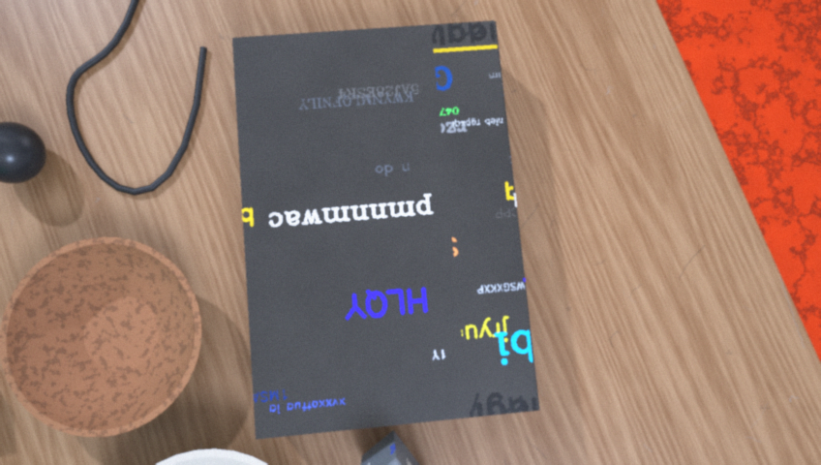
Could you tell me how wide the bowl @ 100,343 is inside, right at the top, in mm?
80
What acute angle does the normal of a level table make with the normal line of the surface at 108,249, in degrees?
54
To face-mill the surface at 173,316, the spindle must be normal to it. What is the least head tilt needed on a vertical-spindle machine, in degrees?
39
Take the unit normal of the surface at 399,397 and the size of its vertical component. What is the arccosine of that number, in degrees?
0
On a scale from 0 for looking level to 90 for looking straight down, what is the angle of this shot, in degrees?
82
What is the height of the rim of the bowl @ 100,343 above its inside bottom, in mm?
21
